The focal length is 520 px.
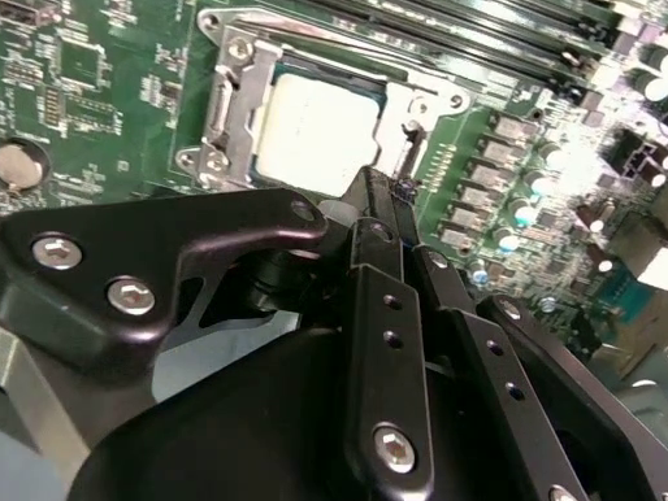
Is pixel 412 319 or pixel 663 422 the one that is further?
pixel 663 422

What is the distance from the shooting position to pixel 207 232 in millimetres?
89

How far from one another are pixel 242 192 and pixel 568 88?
0.427ft

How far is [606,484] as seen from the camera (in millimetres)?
89

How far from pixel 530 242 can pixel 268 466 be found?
191 millimetres

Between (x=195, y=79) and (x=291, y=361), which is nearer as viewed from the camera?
(x=291, y=361)

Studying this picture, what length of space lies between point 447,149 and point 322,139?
0.166ft

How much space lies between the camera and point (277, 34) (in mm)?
178

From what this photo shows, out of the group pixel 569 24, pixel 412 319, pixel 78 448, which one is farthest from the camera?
pixel 569 24

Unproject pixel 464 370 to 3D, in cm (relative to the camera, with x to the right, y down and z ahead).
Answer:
(2.3, 2.1, 9.0)

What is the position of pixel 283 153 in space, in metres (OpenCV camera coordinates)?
(-0.019, -0.038, 0.198)

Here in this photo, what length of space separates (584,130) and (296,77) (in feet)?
0.371

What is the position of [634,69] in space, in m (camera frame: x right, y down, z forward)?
(0.111, -0.067, 0.184)

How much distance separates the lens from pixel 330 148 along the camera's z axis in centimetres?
19.6

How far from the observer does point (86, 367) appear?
68 millimetres

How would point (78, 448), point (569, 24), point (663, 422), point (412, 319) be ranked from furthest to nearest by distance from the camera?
point (663, 422) > point (569, 24) > point (412, 319) > point (78, 448)

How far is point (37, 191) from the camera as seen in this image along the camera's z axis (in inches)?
8.70

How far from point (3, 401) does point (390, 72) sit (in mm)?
156

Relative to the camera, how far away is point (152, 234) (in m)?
0.083

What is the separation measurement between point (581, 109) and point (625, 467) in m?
0.147

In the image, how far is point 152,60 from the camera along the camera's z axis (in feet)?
0.617

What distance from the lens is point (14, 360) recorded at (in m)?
0.070

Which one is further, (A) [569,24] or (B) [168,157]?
(B) [168,157]
